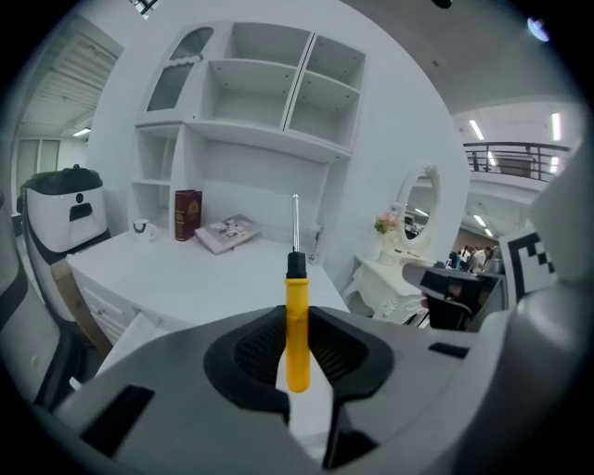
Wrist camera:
Prompt: Please tell me the depth of point (310,123) as seen from the camera. Measure in mm. Digits only.
Response: 658

Prompt: point (368,217) vs point (220,141), which is further away
Response: point (368,217)

Prompt: Relative to the camera, is point (334,252) nearer than point (327,159)? (Y/N)
Response: N

Prompt: What's the as-the-crow-flies distance from point (310,123) to point (334,252), in mm? Digits only.
Response: 829

Prompt: camera to point (168,244) distance pls
Measure in mm. Digits only.
Response: 491

Prompt: How far away from the viewer does point (338,193) sit, in mm? Digits only.
Response: 598

